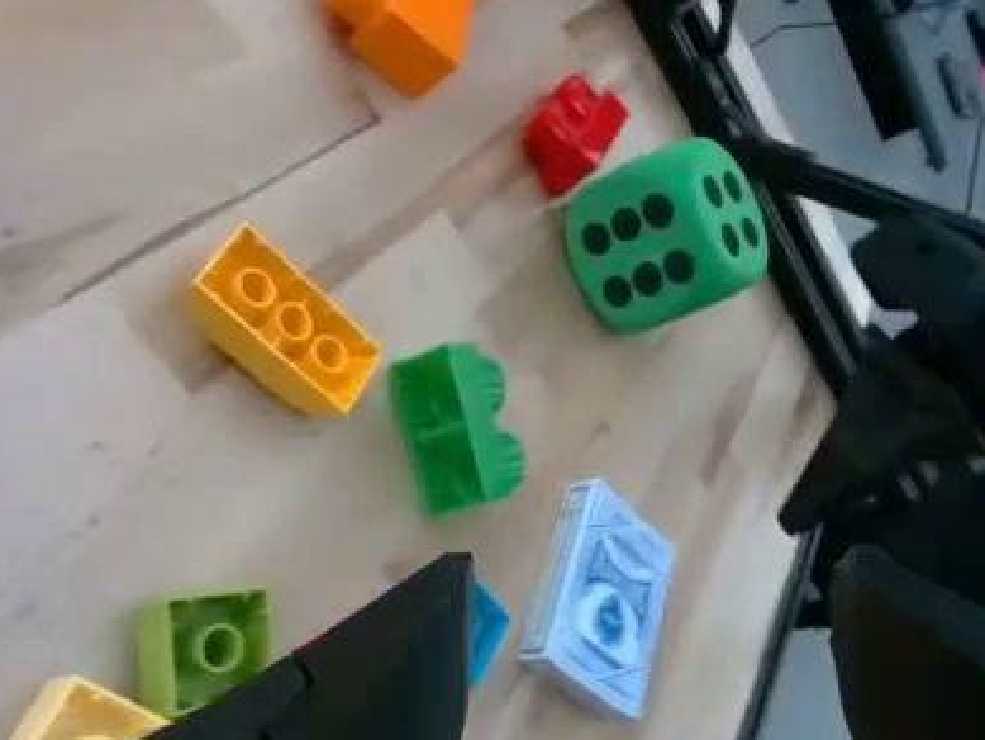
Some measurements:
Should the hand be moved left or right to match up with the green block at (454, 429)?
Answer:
Left.
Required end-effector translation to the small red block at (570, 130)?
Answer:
1.4 cm to the left, then 6.0 cm up, then 35.3 cm forward.
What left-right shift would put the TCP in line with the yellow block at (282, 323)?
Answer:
11.0 cm to the left.
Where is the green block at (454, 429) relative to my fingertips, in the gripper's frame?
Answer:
5.7 cm to the left, then 4.8 cm down, then 19.7 cm forward.
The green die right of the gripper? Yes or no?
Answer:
Yes.
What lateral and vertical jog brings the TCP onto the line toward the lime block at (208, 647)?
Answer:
11.5 cm to the left, then 7.9 cm down.
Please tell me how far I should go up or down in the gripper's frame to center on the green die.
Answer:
1.2 cm up.
